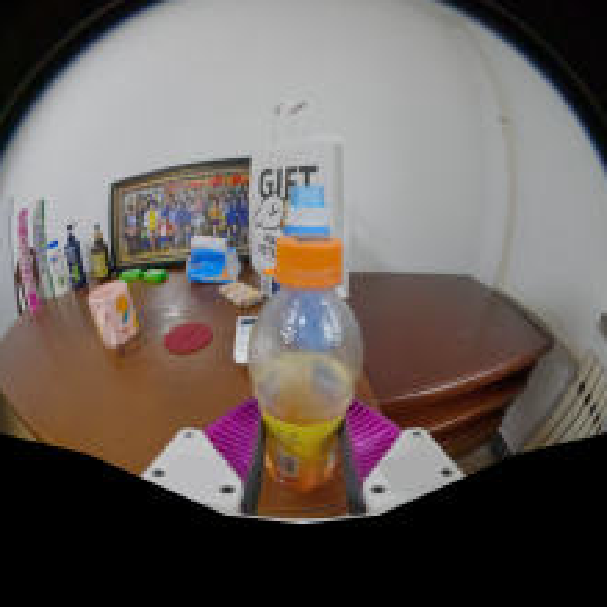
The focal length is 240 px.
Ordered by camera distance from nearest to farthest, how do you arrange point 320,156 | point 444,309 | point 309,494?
point 309,494
point 320,156
point 444,309

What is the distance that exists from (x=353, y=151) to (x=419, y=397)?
0.802 meters

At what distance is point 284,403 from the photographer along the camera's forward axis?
9.5cm

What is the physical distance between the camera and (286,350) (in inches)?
3.48

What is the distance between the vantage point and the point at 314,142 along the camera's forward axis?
0.398m

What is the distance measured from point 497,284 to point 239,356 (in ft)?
3.733

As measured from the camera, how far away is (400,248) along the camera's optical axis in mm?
904

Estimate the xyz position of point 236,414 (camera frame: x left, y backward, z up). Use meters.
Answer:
(0.036, -0.116, -0.059)

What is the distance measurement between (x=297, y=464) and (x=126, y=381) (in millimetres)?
304

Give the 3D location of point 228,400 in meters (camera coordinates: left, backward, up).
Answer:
(0.093, -0.275, -0.121)

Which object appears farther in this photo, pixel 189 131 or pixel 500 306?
pixel 500 306

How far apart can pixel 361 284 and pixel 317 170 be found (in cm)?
49.0

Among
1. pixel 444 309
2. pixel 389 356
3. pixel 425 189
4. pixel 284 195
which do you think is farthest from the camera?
pixel 425 189

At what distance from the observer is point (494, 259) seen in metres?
0.980

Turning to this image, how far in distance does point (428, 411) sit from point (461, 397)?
129mm

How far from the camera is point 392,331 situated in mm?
561

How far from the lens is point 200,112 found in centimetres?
60.3

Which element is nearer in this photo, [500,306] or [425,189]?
[500,306]

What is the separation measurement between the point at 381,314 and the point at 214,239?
487 millimetres

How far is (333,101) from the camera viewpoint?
64.4cm

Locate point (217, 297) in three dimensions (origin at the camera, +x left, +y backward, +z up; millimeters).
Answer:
(199, -539, 13)

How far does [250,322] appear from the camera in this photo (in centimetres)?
41.8
